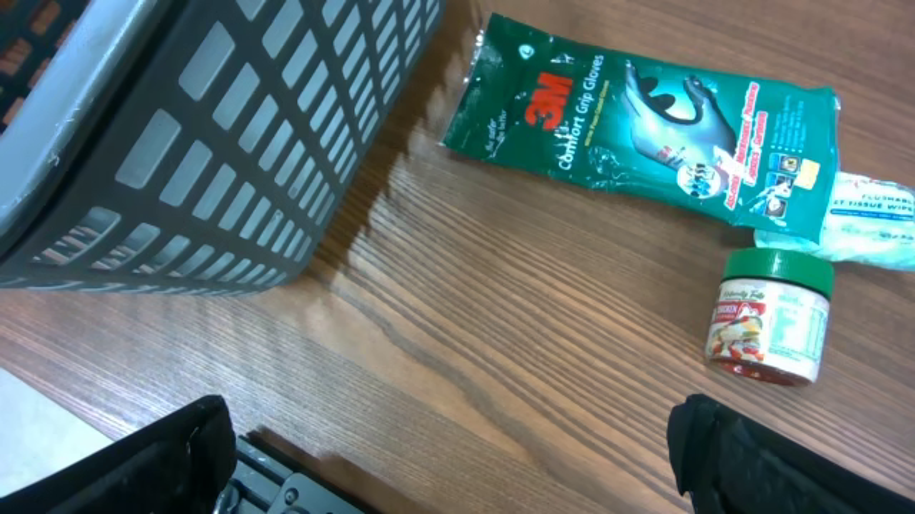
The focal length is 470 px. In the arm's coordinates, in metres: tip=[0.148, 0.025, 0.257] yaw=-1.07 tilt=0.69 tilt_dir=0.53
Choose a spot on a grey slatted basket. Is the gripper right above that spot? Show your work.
Grey slatted basket: pixel (195, 194)
Where the gripper would land: (465, 383)
Error right in the picture: about -0.109 m
Error up in the picture: about 0.079 m
Picture right, in the arm's axes = (cos(yaw), sin(yaw)) = (cos(-1.07), sin(-1.07)) = (0.480, -0.877)
Picture up, in the arm's axes = (-sin(yaw), cos(yaw)) = (0.877, 0.480)
Move = error right * picture right + error up * picture up = -0.109 * (0.480, -0.877) + 0.079 * (0.877, 0.480) = (0.017, 0.134) m
Target = tip + move = (0.148, 0.025) + (0.017, 0.134) = (0.165, 0.159) m
Length of the move = sqrt(0.017^2 + 0.134^2) = 0.135 m
Lined up (within 0.02 m)? 0.135 >= 0.02, so no
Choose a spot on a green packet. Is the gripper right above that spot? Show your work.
Green packet: pixel (704, 140)
Where the gripper would land: (465, 383)
Error right in the picture: about 0.190 m
Error up in the picture: about 0.189 m
Picture right, in the arm's axes = (cos(yaw), sin(yaw)) = (cos(-1.07), sin(-1.07)) = (0.480, -0.877)
Picture up, in the arm's axes = (-sin(yaw), cos(yaw)) = (0.877, 0.480)
Move = error right * picture right + error up * picture up = 0.190 * (0.480, -0.877) + 0.189 * (0.877, 0.480) = (0.257, -0.076) m
Target = tip + move = (0.148, 0.025) + (0.257, -0.076) = (0.405, -0.051) m
Length of the move = sqrt(0.257^2 + (-0.076)^2) = 0.268 m
Lined up (within 0.02 m)? 0.268 >= 0.02, so no
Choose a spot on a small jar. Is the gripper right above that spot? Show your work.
Small jar: pixel (769, 316)
Where the gripper would land: (465, 383)
Error right in the picture: about 0.203 m
Error up in the picture: about 0.046 m
Picture right, in the arm's axes = (cos(yaw), sin(yaw)) = (cos(-1.07), sin(-1.07)) = (0.480, -0.877)
Picture up, in the arm's axes = (-sin(yaw), cos(yaw)) = (0.877, 0.480)
Move = error right * picture right + error up * picture up = 0.203 * (0.480, -0.877) + 0.046 * (0.877, 0.480) = (0.138, -0.156) m
Target = tip + move = (0.148, 0.025) + (0.138, -0.156) = (0.286, -0.131) m
Length of the move = sqrt(0.138^2 + (-0.156)^2) = 0.208 m
Lined up (within 0.02 m)? 0.208 >= 0.02, so no
